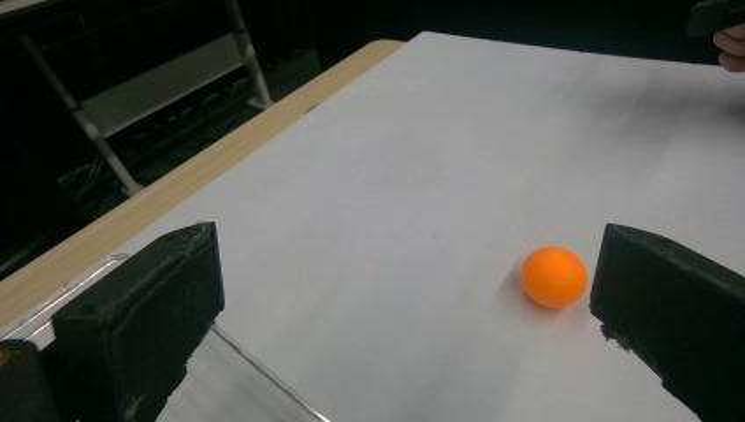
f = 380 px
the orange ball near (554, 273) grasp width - 1.5in
